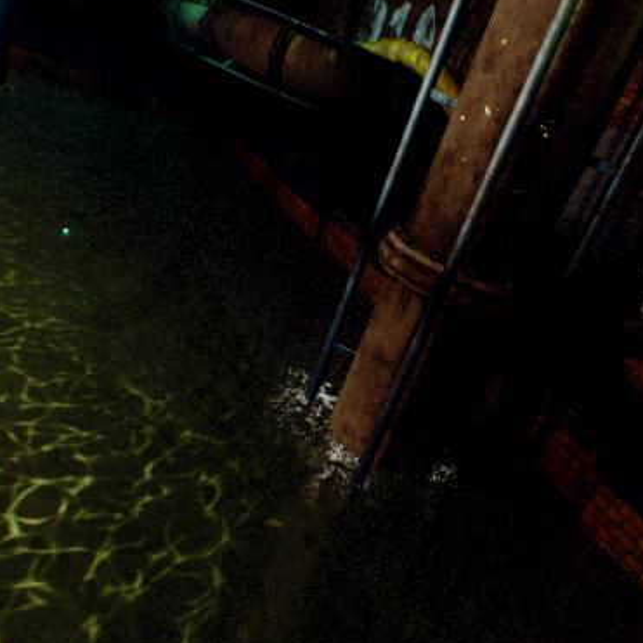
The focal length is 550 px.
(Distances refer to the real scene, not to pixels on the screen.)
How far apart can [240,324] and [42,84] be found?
851 centimetres

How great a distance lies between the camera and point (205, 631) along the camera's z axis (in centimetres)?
701

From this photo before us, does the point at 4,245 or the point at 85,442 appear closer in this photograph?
the point at 85,442

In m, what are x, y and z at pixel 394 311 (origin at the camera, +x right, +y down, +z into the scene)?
(0.57, -0.07, 4.10)

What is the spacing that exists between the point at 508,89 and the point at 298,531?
3.92 metres

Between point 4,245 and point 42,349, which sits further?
point 4,245

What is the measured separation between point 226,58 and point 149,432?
659 centimetres

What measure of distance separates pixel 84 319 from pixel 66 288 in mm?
1713

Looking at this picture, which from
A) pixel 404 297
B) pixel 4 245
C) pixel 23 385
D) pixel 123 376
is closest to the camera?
pixel 404 297

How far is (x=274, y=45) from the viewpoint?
8.98 m

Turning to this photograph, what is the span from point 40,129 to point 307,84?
9.97 m

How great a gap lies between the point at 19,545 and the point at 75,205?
11557 millimetres

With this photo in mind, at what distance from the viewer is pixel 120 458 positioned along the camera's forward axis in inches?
377

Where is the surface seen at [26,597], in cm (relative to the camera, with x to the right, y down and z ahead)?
(-337, 324, 703)

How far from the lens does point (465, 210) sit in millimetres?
3649

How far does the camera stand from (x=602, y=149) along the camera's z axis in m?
7.19

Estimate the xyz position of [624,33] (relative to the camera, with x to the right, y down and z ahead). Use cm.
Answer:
(185, -174, 316)

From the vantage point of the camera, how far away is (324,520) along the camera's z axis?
4.71m

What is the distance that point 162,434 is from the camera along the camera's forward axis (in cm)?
1020

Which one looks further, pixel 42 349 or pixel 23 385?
pixel 42 349

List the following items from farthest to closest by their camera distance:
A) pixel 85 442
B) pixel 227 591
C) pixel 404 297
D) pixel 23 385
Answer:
pixel 23 385
pixel 85 442
pixel 227 591
pixel 404 297

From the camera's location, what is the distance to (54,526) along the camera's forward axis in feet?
27.0

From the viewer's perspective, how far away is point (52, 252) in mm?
15638
